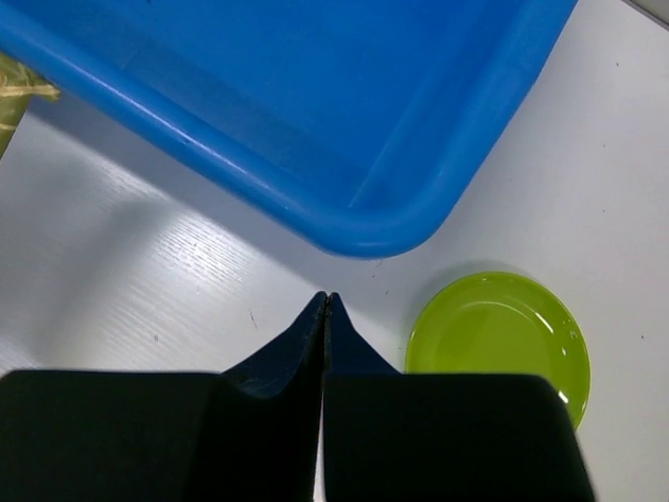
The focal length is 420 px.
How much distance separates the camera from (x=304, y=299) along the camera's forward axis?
328 mm

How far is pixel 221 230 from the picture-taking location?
0.33m

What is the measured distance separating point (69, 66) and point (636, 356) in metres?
0.45

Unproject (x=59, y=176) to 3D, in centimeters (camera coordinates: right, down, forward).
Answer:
(-21.1, -5.7, 32.1)

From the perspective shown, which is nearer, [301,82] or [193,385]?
[193,385]

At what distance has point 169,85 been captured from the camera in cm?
33.2

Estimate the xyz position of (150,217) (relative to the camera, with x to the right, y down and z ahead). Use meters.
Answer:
(-0.143, -0.026, 0.325)

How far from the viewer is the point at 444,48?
37.2 cm

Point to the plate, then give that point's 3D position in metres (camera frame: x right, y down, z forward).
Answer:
[498, 342], at (0.134, 0.074, 0.335)

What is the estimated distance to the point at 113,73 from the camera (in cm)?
19.1

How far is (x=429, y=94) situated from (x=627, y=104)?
0.659 feet

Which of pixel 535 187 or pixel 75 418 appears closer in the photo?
pixel 75 418

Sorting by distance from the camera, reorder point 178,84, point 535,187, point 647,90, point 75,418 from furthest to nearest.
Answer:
point 647,90 > point 535,187 > point 178,84 > point 75,418

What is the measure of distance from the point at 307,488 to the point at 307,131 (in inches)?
12.03

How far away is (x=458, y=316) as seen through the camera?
0.33 metres

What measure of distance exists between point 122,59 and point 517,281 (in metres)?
0.36

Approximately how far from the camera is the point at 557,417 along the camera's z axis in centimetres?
3.2

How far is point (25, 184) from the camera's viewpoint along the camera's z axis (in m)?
0.32

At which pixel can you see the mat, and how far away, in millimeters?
(11, 98), 199 millimeters
